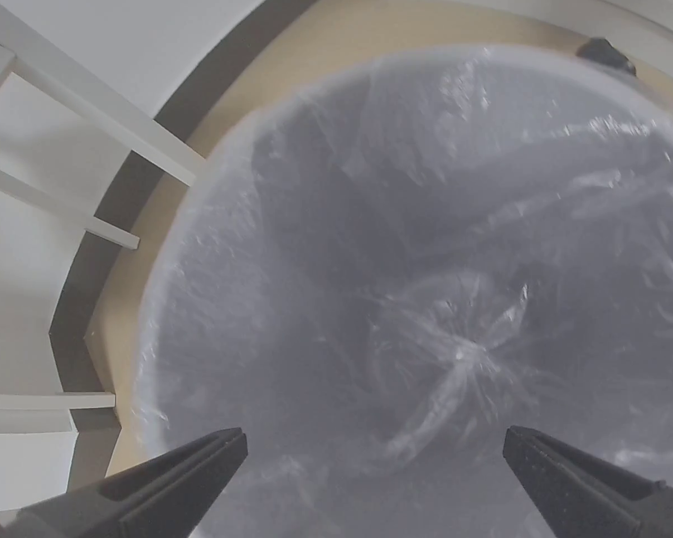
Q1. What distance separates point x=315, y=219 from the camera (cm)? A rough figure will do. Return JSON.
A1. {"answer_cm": 14}

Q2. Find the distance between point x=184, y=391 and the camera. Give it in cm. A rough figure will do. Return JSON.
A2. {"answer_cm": 11}

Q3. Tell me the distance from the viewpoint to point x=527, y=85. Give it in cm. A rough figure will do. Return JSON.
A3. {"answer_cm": 8}

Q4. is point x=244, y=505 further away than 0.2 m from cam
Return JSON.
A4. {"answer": false}

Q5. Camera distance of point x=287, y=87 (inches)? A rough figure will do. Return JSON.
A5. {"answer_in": 20}

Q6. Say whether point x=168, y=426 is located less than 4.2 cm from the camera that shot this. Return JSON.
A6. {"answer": false}

